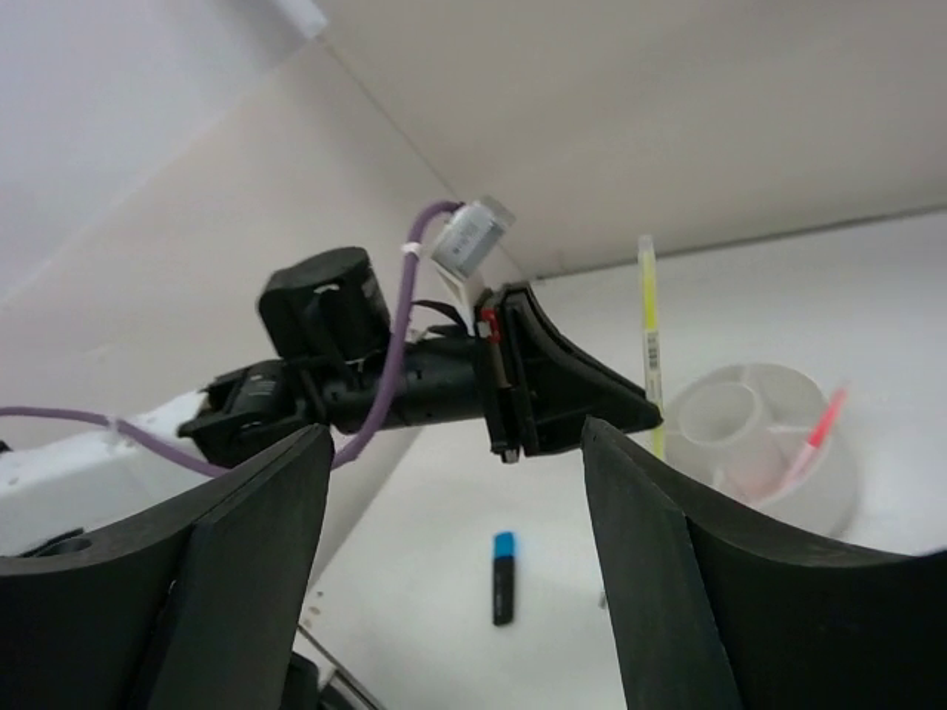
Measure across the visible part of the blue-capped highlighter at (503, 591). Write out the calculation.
Real size ≈ 10.2 cm
Edge pixels: (503, 533), (503, 624)
Size in the image = 624 − 533 = 91 px
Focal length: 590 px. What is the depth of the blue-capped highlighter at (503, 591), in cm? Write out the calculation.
Depth = focal length × real size ÷ size in the image = 590 × 10.2 ÷ 91 = 66.1 cm
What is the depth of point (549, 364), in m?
0.337
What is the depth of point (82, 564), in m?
0.063
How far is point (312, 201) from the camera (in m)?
0.925
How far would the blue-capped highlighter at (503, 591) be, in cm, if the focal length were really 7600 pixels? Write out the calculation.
Depth = focal length × real size ÷ size in the image = 7600 × 10.2 ÷ 91 = 851.9 cm
